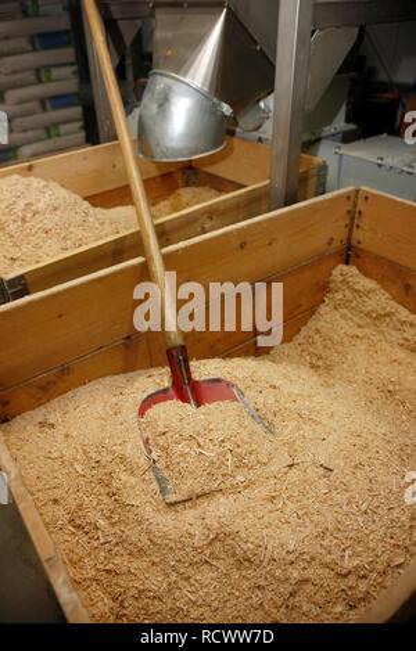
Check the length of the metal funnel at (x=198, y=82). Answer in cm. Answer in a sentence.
It measures roughly 60 cm.

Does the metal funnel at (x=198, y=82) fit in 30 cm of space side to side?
No.

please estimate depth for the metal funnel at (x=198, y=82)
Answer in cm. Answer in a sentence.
Its depth is about 239 cm.

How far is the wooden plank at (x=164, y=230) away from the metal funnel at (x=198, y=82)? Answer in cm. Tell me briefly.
Somewhere around 55 cm.

